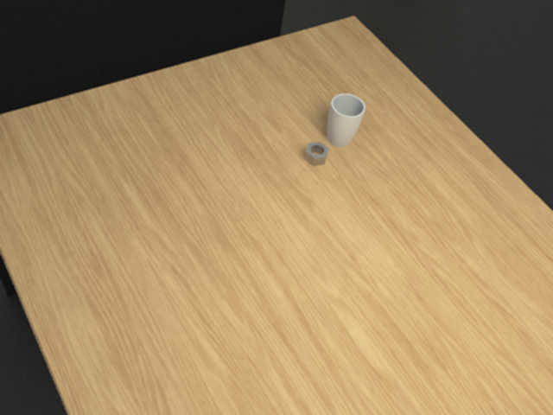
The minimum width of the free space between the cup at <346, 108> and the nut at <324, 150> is 0.8 inches.
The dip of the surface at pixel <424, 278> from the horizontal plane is 0°.
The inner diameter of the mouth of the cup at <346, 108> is 1.8 inches.
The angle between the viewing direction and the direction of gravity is 39°.
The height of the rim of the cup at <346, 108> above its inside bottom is 2.7 inches.
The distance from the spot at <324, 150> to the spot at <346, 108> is 3.1 inches.
